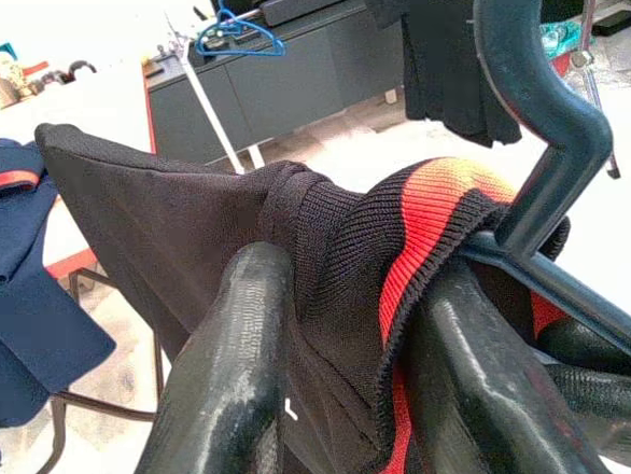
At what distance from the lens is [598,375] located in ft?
0.282

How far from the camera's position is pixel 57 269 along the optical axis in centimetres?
43.6

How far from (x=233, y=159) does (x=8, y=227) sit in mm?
866

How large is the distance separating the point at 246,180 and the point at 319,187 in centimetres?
2.5

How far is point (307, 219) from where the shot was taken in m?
0.100

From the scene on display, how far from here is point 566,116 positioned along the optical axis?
0.203ft

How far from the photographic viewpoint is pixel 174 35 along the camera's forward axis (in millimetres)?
1085

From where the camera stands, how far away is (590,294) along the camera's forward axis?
7.5 cm

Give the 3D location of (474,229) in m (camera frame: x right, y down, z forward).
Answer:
(0.026, -0.001, 0.071)

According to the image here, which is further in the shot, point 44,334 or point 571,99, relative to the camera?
point 44,334

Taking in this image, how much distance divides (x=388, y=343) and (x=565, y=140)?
0.040 metres

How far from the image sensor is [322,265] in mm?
96

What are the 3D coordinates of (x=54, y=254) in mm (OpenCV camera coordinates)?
(-265, 18, 440)

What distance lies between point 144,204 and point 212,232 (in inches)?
1.18

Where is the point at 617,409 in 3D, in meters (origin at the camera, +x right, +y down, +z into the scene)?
(0.059, 0.034, 0.087)

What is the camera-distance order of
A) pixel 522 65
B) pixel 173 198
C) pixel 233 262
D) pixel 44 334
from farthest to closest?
pixel 44 334 > pixel 173 198 > pixel 233 262 > pixel 522 65

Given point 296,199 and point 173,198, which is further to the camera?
point 173,198

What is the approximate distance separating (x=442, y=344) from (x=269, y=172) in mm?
69

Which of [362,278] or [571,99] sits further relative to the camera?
[362,278]

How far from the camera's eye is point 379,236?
0.081m

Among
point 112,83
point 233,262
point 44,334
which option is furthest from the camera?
point 112,83

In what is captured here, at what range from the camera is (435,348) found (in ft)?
0.208
